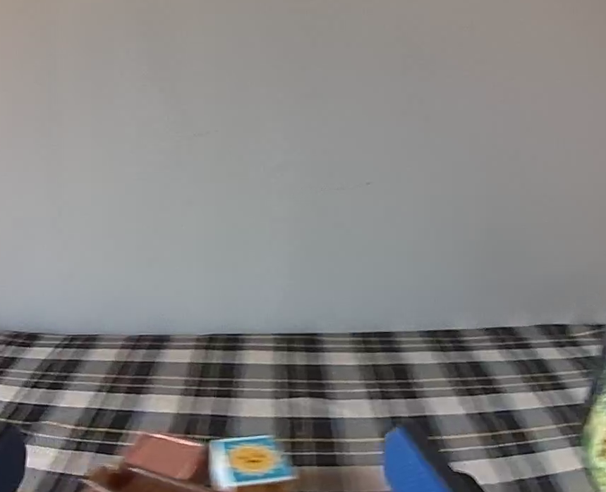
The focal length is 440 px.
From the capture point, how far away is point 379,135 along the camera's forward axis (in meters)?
0.361

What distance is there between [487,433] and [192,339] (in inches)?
10.35

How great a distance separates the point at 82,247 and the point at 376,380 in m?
0.285

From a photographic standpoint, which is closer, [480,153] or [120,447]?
[120,447]

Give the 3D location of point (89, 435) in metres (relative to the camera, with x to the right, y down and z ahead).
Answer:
(-0.134, 0.122, 0.233)

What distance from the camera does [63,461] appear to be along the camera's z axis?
0.207 metres

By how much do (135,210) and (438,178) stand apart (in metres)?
0.271

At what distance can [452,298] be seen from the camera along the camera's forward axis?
40.0cm

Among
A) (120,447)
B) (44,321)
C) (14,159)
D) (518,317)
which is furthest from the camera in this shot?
(518,317)

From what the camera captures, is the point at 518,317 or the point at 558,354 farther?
the point at 518,317

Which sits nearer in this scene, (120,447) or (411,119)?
(120,447)

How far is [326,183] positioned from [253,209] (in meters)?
0.066

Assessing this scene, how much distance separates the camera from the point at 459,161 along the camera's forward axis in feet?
1.216

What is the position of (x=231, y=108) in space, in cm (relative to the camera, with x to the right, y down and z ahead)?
(-5.5, -11.6, 34.7)

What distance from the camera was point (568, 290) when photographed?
0.410 meters

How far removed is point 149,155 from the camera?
349 mm

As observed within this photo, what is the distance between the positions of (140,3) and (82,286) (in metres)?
0.272

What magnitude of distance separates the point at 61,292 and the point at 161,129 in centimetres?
18.7

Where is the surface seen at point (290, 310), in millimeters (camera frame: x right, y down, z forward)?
(-11, 59, 391)

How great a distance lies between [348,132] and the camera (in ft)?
1.178

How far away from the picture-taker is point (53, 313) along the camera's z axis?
37.4 cm

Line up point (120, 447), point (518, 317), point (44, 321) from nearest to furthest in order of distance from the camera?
point (120, 447) → point (44, 321) → point (518, 317)

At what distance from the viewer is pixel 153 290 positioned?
0.376m
